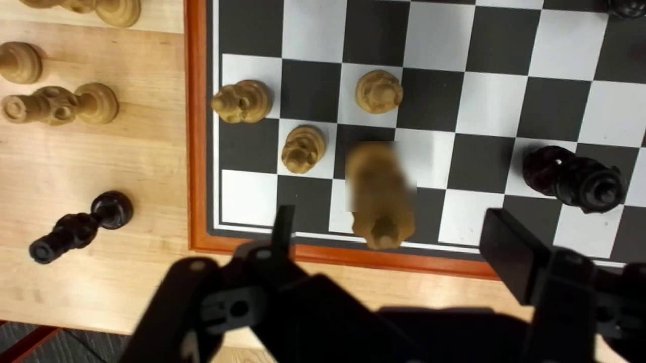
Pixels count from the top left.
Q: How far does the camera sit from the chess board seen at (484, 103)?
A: Approx. 0.239 m.
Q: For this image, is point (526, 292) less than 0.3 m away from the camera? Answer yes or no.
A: Yes.
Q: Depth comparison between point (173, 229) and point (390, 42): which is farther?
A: Point (173, 229).
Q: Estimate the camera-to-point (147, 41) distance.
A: Approx. 0.264 m.
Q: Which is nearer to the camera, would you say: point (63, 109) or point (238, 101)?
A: Point (238, 101).
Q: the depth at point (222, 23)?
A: Approx. 0.240 m.
